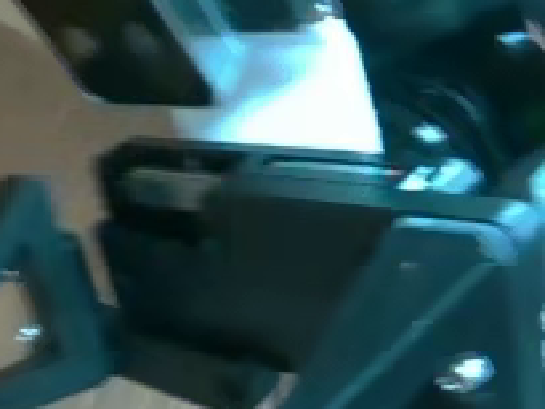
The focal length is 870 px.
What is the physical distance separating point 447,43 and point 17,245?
120 millimetres

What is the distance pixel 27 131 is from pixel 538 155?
54.8 centimetres

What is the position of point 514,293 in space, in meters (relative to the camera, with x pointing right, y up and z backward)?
(0.039, -0.015, -0.157)

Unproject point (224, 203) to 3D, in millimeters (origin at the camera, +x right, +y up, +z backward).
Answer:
(-11, 0, -190)

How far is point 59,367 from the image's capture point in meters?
0.225

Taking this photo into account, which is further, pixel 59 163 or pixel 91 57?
pixel 59 163

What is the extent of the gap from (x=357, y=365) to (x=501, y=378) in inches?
1.15

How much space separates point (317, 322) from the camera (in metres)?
0.193

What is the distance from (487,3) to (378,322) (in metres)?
0.110

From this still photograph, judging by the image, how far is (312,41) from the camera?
0.184 meters

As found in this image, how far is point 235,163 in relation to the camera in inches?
7.82

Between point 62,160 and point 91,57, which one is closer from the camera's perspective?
point 91,57

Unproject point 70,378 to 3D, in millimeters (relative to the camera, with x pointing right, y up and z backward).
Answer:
(-54, -47, -227)

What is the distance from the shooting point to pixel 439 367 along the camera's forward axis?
0.505 ft

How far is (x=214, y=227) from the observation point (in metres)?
0.196

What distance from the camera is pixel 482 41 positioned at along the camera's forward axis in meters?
0.235

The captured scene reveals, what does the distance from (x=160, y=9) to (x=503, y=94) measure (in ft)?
0.350

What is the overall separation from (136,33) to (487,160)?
104 millimetres

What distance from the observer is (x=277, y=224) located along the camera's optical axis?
18.4 cm

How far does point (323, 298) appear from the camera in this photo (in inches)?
7.39
